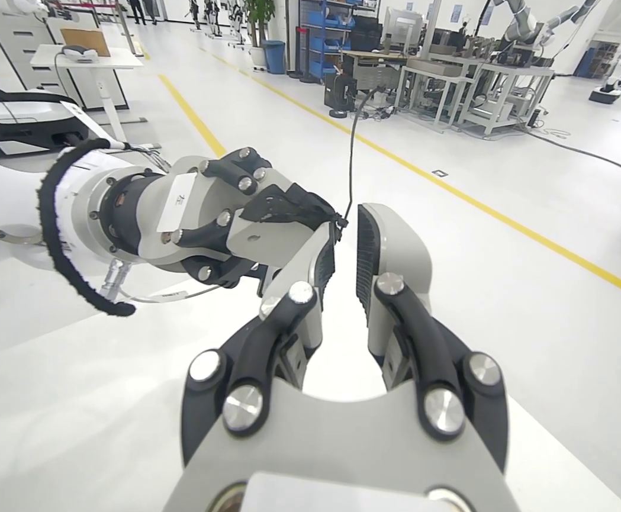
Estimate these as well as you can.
Which of the spot at pixel <354, 96> and the spot at pixel <146, 360> is the camera farther from? the spot at pixel <354, 96>
How far are the spot at pixel <337, 385> and the spot at pixel <232, 226> from each other? 32.9 centimetres
What's the distance to the spot at pixel <232, 226> from the camera position? 14.2 centimetres
The spot at pixel <190, 350> and the spot at pixel <568, 340>: which is further from the camera? the spot at pixel <568, 340>
